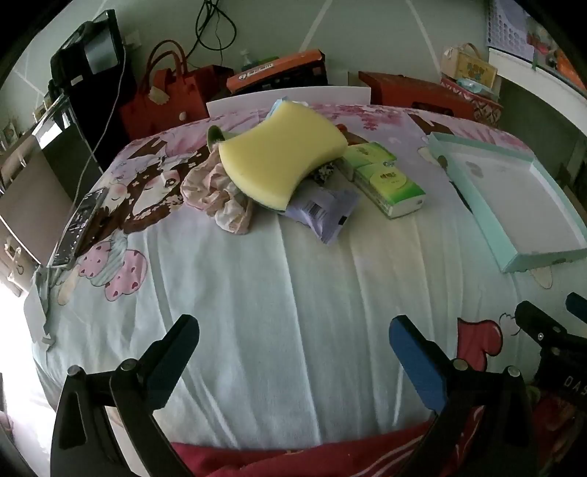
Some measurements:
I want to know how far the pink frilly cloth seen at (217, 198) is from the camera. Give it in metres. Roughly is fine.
0.19 m.
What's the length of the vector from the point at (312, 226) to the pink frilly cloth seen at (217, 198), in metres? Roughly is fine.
0.09 m.
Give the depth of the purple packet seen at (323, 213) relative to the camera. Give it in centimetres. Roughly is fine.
17 cm.
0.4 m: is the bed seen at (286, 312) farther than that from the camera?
No.
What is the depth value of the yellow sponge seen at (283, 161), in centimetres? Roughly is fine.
16 cm.
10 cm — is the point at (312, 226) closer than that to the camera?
No.
